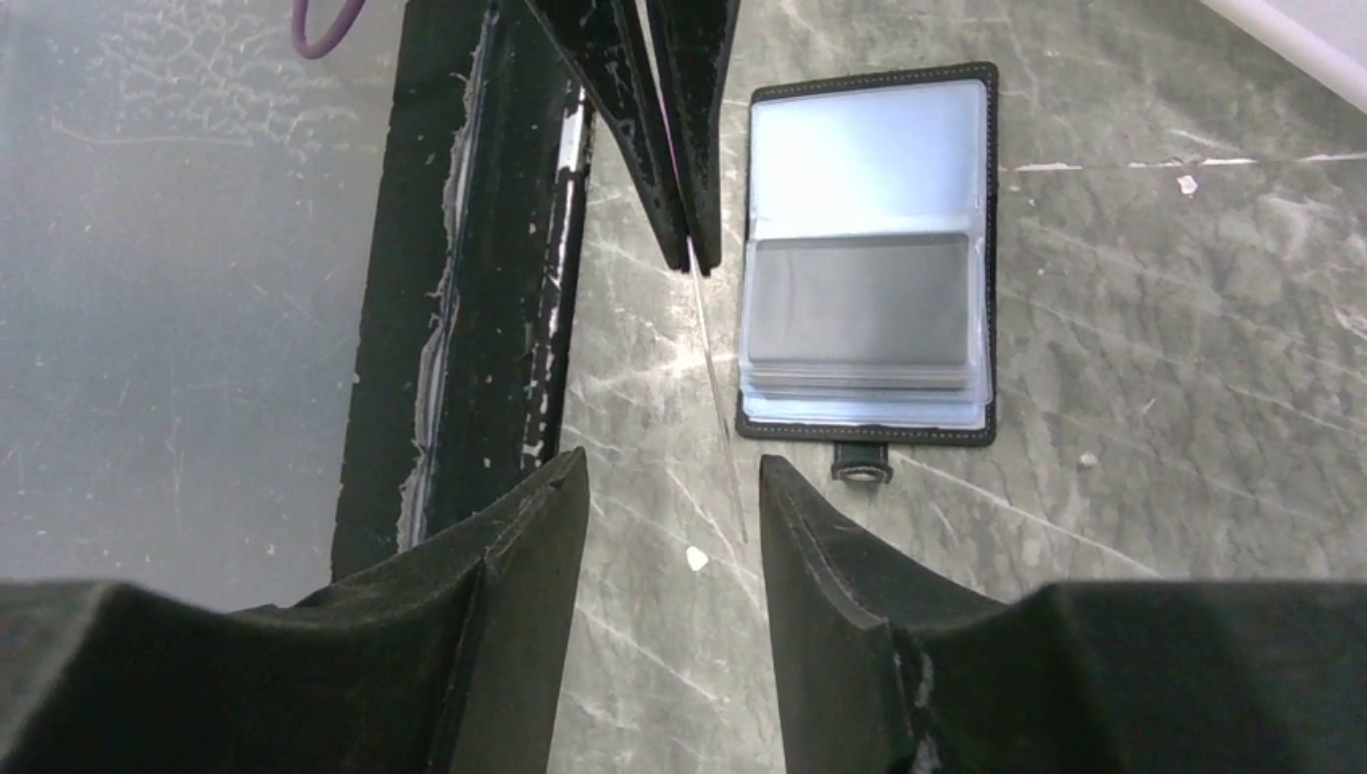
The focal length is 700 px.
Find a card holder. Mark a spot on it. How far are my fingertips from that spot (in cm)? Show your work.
Where the fingertips would meet: pixel (668, 471), depth ≈ 14.9 cm
Card holder: pixel (871, 208), depth ≈ 28.5 cm
Forward = object depth − fingertip depth = 28.5 − 14.9 = 13.6 cm
Right of the fingertips ≈ 7.7 cm
Down from the fingertips ≈ -9.0 cm
Total distance = √(forward² + right² + down²) = √(13.6² + 7.7² + (-9.0)²) = 18.0 cm
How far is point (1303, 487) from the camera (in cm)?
24.1
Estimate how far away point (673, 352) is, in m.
0.320
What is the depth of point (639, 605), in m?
0.310
